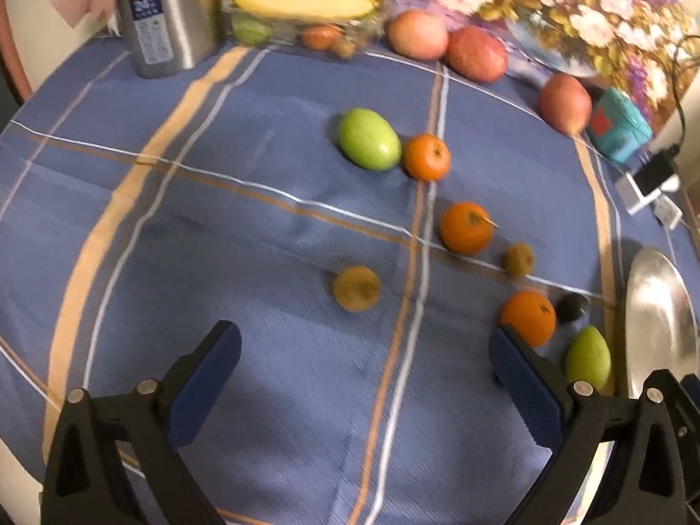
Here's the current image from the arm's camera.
Estimate how far from the lens the green fruit at [369, 140] is. [cm] -> That's 20.1 centimetres.
The green fruit at [369, 140] less wide than 3 centimetres? True or false? -> False.
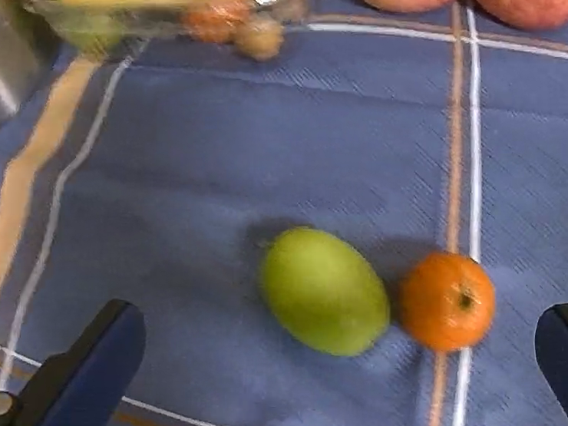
Estimate how far from the lens the small orange at [444, 302] is. [cm] -> That's 15.8 centimetres.
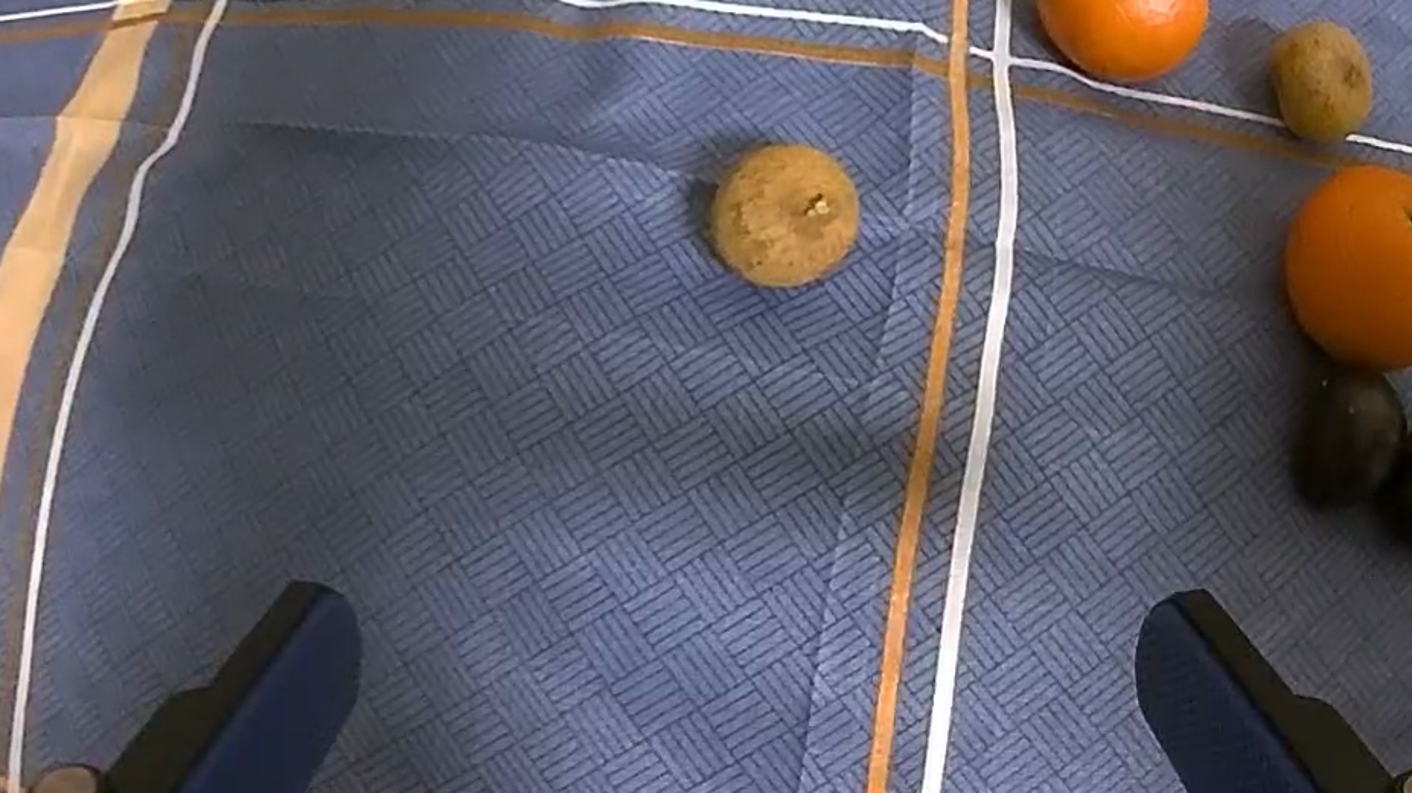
Estimate how far from the lens the cloth at [194, 197] is. [cm] -> That's 19.6 centimetres.
